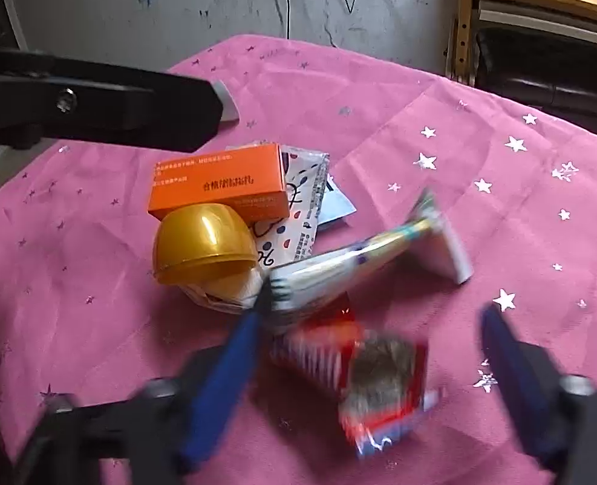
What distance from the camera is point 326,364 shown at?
0.346 ft

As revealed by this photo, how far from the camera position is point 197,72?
349mm

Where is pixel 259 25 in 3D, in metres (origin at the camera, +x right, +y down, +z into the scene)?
(-0.230, -1.031, 1.570)

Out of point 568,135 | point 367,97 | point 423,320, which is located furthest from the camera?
point 367,97

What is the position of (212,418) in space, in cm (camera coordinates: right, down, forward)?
(-2.1, 4.1, 7.8)

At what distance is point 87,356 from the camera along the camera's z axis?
0.156 metres

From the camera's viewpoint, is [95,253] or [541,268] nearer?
[541,268]

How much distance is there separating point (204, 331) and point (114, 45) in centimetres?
254.4

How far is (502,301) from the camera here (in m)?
0.140

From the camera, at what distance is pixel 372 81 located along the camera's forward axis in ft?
0.900

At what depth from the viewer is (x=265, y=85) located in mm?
298

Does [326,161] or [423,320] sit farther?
[326,161]

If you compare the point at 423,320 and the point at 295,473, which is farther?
the point at 423,320

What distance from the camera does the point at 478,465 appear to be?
10.1 centimetres

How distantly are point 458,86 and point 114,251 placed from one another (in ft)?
0.886

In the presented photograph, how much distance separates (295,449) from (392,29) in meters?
1.616

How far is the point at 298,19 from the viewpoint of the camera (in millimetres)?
1474

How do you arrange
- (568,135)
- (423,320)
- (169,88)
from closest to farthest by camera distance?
(169,88)
(423,320)
(568,135)

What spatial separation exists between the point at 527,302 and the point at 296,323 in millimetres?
101

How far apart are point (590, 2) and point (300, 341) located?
3.066ft

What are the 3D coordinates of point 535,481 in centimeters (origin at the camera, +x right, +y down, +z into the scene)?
(7.7, 8.7, 9.1)

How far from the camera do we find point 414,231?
4.93 inches

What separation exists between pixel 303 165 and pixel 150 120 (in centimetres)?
9.4
